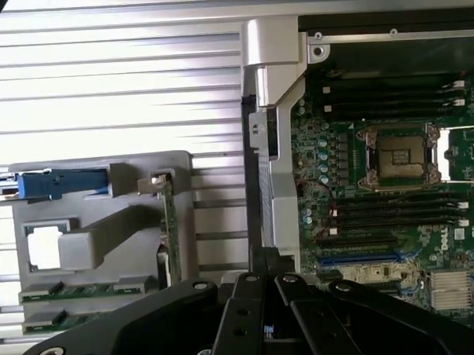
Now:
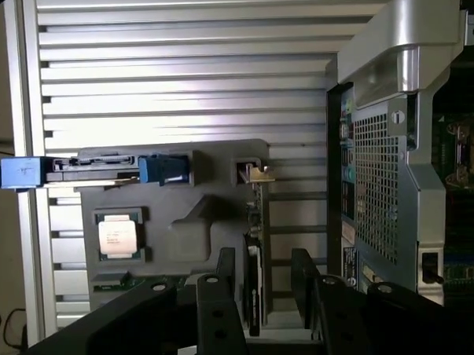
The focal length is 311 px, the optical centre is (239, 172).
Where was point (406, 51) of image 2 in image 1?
[259, 69]
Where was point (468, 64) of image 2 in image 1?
[372, 74]
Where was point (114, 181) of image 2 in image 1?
[4, 197]
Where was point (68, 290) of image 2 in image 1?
[5, 302]
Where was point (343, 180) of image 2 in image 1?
[259, 187]
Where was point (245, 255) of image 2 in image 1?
[156, 262]
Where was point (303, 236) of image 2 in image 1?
[230, 241]
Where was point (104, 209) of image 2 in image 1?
[33, 221]
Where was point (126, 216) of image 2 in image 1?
[55, 227]
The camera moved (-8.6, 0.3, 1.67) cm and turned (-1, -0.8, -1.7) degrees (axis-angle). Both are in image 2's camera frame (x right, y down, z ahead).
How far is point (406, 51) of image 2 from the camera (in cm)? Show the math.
Match in image 1: (259, 69)
Lens distortion: small
With the camera's turn undone = (259, 69) rotated by (1, 0.8, 1.7) degrees = (267, 64)
Parallax in x = 267 - 406 = -139 px
Pixels from centre = 267 - 239 = 28 px
Depth = (focal length * move right - pixels from centre * move ahead) / parallax = (311 * (-8.6) - 28 * 1.67) / (-139) = (-2674.6 - 46.76) / (-139) = -2721.36 / (-139) = 19.6 cm
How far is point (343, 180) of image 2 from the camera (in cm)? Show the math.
Match in image 1: (259, 187)
Lens distortion: small
With the camera's turn undone = (259, 187) rotated by (1, 0.8, 1.7) degrees = (263, 182)
Parallax in x = 263 - 343 = -80 px
Pixels from centre = 263 - 239 = 24 px
Depth = (focal length * move right - pixels from centre * move ahead) / parallax = (311 * (-8.6) - 24 * 1.67) / (-80) = (-2674.6 - 40.08) / (-80) = -2714.68 / (-80) = 33.9 cm
